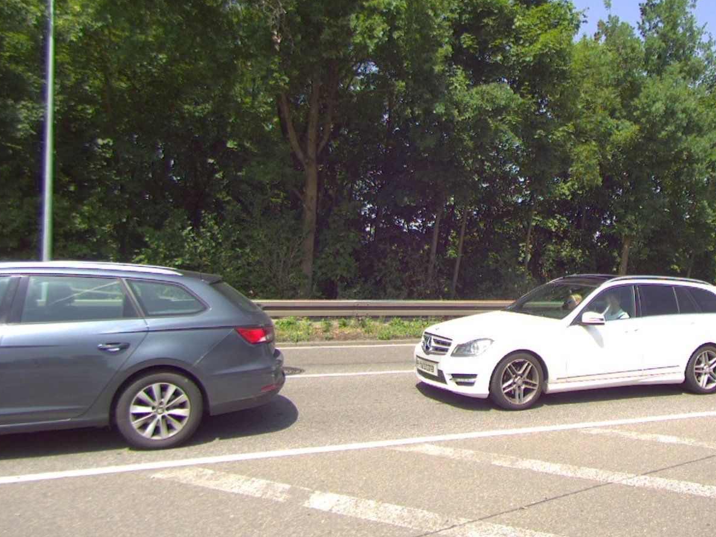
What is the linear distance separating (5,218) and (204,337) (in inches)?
451

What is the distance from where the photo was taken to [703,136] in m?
16.3

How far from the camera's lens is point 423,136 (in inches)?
507

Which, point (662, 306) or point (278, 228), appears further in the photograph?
point (278, 228)

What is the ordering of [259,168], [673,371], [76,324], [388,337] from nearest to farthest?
[76,324]
[673,371]
[388,337]
[259,168]

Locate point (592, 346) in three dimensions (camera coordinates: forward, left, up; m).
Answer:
(6.51, -2.68, -0.86)

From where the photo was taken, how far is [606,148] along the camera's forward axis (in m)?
16.2

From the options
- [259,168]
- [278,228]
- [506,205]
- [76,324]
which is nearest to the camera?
[76,324]

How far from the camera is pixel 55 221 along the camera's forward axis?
14.9m

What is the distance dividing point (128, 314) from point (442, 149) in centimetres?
992

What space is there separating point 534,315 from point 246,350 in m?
3.13

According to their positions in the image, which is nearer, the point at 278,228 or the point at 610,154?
the point at 278,228

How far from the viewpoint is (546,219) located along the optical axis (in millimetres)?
21623

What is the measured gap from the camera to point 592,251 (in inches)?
853

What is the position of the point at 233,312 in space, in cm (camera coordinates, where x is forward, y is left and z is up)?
(535, 105, -37)

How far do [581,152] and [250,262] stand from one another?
9275 mm

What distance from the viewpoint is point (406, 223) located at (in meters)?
20.7

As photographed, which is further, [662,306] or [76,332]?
[662,306]

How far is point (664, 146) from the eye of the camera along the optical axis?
1741cm

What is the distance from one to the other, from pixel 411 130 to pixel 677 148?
377 inches

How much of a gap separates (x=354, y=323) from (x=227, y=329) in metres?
7.34

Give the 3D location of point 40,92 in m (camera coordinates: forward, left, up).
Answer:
(14.46, 6.94, 3.76)

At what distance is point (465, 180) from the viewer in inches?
616
